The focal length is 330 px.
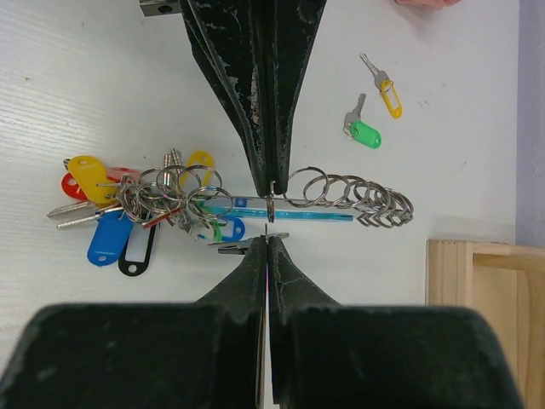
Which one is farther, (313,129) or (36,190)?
(313,129)

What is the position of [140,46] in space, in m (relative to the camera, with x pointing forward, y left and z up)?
(0.264, 0.105, 0.128)

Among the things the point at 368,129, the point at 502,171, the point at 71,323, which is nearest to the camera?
the point at 71,323

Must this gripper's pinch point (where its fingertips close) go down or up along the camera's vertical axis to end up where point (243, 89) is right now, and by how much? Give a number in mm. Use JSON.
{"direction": "up", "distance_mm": 56}

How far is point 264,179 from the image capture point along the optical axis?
14.0 centimetres

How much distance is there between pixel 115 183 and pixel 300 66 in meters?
0.17

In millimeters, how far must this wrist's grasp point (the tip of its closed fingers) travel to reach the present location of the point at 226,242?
145

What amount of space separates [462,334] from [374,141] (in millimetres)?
374

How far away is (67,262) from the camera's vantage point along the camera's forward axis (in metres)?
0.23

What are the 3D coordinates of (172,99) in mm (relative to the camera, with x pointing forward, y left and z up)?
(275, 83, 88)

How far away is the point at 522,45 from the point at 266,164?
686mm

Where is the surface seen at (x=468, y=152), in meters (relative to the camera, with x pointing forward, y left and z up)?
(0.483, -0.288, 0.077)

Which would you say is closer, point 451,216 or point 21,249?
point 21,249

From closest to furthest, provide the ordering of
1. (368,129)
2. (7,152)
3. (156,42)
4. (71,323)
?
(71,323), (7,152), (156,42), (368,129)

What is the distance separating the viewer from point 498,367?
3.0 centimetres

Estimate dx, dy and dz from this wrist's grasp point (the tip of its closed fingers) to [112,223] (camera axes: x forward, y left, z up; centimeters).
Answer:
(8.6, 11.2, 0.4)

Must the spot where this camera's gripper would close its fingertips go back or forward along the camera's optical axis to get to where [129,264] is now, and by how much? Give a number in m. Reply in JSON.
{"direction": "forward", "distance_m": 0.101}

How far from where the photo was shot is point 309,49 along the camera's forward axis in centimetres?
10.8

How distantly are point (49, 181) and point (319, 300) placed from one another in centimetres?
22.8

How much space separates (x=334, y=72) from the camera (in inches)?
14.31

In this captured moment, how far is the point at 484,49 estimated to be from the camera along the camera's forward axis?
519mm

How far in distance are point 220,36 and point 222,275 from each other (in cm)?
22.2

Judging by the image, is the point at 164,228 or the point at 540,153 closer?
the point at 164,228

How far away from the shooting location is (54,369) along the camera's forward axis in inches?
1.19

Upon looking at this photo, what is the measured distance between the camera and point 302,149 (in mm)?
337

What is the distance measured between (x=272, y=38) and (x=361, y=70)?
1.041 feet

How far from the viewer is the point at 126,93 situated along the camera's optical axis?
0.26m
